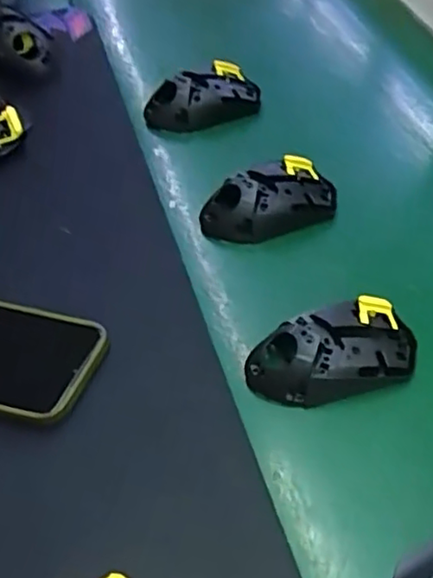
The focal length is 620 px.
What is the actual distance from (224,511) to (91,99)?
1.494 feet

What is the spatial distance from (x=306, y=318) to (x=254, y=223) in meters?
0.119

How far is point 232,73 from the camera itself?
2.159 feet

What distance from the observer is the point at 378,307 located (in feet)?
1.400

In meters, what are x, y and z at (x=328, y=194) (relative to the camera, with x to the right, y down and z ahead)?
(0.099, -0.079, 0.531)

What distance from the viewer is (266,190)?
1.700 ft

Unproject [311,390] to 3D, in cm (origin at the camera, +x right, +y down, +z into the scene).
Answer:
(6.4, 6.7, 39.7)

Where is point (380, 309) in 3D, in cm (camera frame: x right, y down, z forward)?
(11.9, 1.5, 42.8)

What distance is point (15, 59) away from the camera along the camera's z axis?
668 millimetres

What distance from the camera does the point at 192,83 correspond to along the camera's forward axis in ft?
2.063

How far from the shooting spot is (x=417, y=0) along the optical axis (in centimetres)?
81.1

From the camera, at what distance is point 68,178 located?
1.948ft

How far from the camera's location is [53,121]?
25.53 inches

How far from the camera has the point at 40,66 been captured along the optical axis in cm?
67.4
